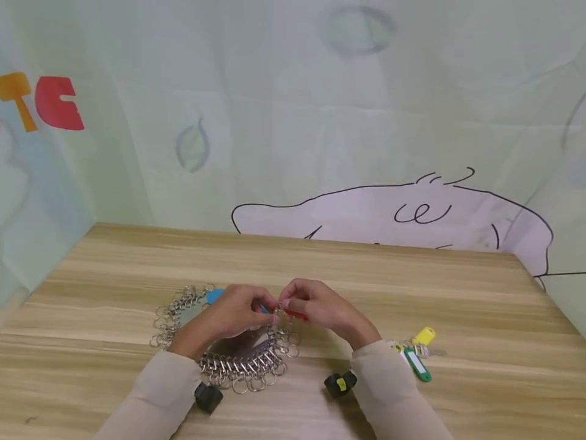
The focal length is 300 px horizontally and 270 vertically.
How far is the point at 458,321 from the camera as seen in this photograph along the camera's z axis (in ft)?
1.88

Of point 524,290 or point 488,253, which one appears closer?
point 524,290

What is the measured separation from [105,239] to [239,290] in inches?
14.69

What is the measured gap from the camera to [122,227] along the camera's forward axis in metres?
0.65

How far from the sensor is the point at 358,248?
27.53 inches

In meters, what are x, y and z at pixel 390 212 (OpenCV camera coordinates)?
(0.209, -0.018, 0.665)

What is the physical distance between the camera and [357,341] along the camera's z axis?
0.41 metres

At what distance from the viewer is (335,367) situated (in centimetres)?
47.5

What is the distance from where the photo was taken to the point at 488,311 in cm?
60.3

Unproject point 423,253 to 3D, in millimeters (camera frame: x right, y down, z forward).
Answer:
(297, 85, 707)

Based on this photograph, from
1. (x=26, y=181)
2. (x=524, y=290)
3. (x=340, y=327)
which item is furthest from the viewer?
(x=524, y=290)

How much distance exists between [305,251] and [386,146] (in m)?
0.29

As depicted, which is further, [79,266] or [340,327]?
[79,266]

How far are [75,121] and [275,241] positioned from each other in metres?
0.46

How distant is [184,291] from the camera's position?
0.54 m

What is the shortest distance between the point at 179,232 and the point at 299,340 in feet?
1.21

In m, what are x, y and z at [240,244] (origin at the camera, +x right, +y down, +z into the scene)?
(-0.117, 0.059, 0.659)

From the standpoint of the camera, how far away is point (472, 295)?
0.63m

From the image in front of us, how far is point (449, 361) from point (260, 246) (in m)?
0.41

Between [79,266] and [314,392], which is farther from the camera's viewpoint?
[79,266]

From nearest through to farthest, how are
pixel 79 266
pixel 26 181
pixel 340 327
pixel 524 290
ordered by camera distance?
pixel 340 327 < pixel 26 181 < pixel 79 266 < pixel 524 290

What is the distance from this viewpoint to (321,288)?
17.81 inches

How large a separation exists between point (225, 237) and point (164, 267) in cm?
15.4
